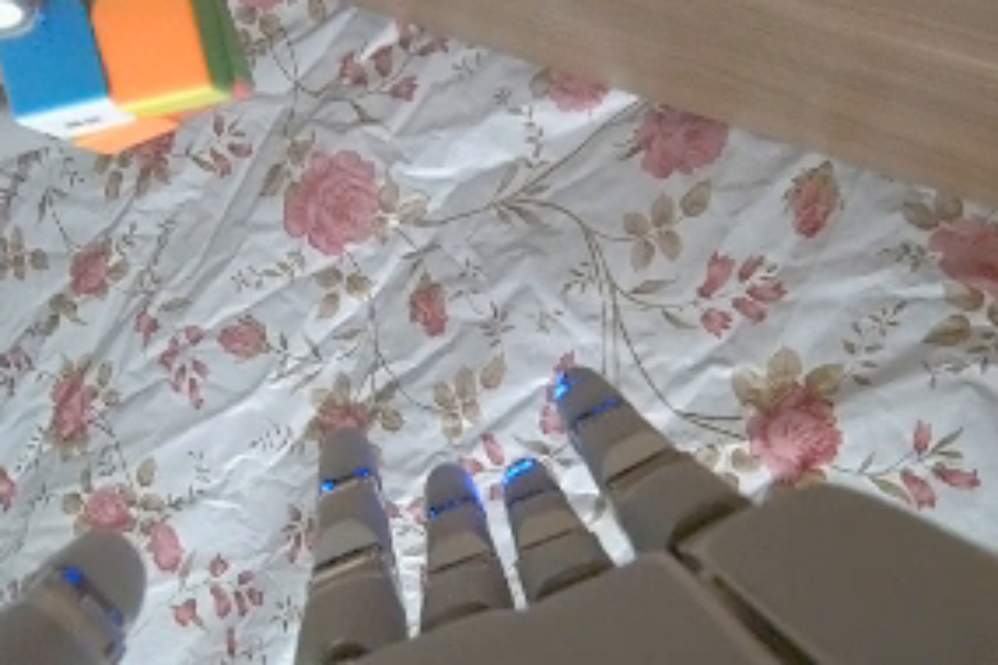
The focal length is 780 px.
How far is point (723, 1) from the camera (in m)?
0.394
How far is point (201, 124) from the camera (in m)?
0.675
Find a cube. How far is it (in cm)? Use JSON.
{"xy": [50, 61], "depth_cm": 18.0}
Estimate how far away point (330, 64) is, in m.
0.637
